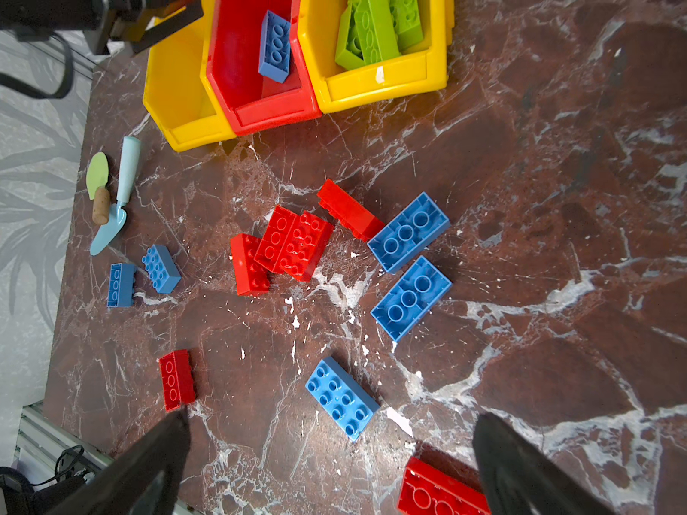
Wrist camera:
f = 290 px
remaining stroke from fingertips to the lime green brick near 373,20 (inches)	10.2
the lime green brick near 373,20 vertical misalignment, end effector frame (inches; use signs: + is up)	+5.9
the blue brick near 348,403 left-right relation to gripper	right
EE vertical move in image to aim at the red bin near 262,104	up
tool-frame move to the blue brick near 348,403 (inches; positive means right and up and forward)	[+0.7, -5.2, +4.5]
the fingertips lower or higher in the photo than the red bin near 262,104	lower
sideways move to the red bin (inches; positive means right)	-3.0
